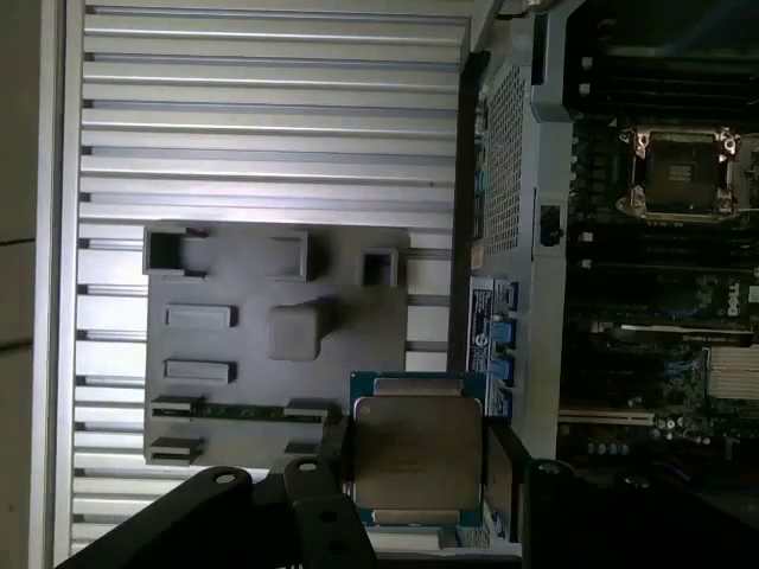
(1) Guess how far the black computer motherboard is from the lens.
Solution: Roughly 14.8 inches from the viewpoint.
